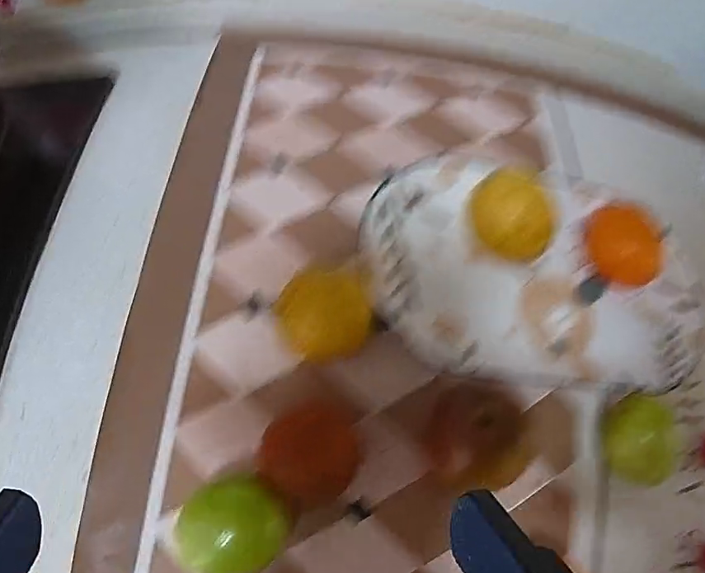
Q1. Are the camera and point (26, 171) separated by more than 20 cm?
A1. yes

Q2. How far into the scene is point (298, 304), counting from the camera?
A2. 28 cm

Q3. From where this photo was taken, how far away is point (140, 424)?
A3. 28 cm

